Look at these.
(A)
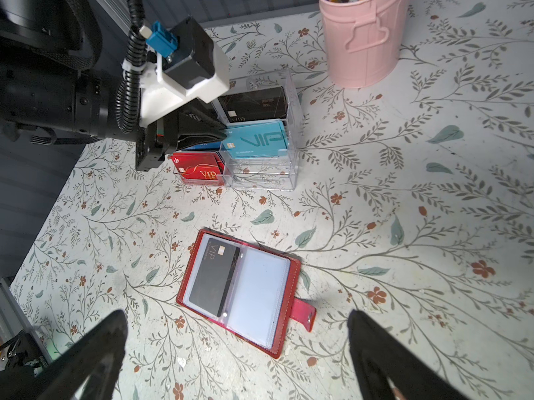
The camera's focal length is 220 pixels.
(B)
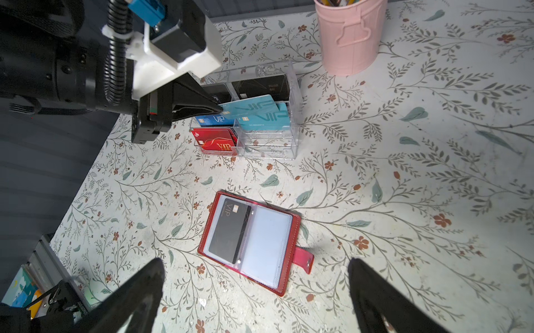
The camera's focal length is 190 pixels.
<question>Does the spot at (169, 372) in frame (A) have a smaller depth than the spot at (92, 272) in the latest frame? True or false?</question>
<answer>True.</answer>
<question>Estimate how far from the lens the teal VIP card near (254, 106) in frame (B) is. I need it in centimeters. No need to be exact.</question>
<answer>28 cm.</answer>
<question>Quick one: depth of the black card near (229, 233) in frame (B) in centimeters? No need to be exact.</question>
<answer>31 cm.</answer>
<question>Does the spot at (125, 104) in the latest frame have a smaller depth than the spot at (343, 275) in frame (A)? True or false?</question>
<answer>True.</answer>
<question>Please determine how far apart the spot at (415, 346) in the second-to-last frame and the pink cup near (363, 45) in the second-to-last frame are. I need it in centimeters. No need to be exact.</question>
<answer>30 cm.</answer>
